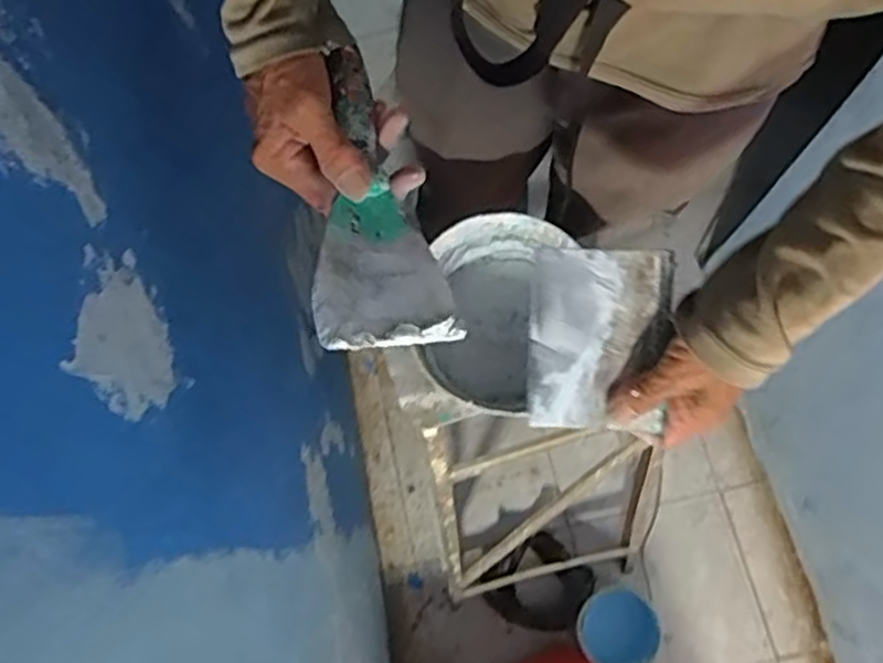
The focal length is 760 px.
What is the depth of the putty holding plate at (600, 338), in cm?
50.2
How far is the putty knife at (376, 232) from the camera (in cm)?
46.8
